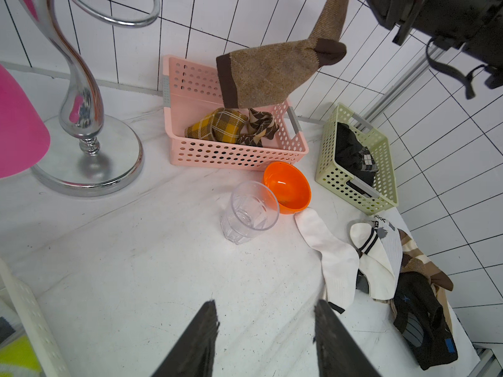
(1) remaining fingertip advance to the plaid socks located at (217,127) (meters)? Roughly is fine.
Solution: 0.38 m
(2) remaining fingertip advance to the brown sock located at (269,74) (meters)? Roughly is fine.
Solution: 0.30 m
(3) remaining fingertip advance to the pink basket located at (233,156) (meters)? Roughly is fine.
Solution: 0.34 m
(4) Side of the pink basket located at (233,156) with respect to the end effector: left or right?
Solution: left
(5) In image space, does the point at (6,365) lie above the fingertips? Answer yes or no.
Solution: no
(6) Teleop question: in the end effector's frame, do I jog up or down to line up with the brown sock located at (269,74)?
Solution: up
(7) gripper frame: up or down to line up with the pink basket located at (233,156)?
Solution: down
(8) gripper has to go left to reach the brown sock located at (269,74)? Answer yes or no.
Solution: no
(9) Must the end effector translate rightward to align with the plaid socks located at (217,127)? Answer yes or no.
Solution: no
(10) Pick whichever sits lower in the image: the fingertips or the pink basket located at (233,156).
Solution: the fingertips
